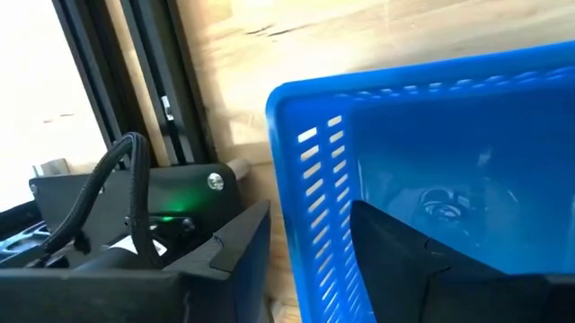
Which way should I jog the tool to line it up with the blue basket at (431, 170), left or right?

right

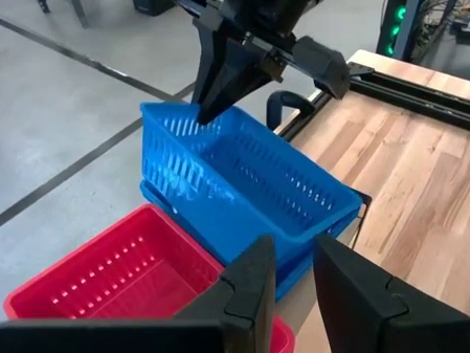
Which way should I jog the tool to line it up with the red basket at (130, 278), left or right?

left

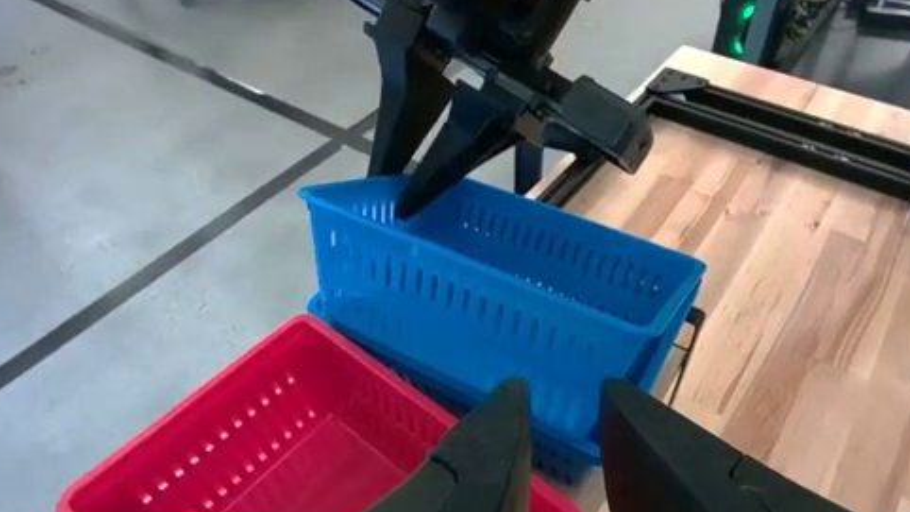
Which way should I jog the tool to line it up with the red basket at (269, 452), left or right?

left

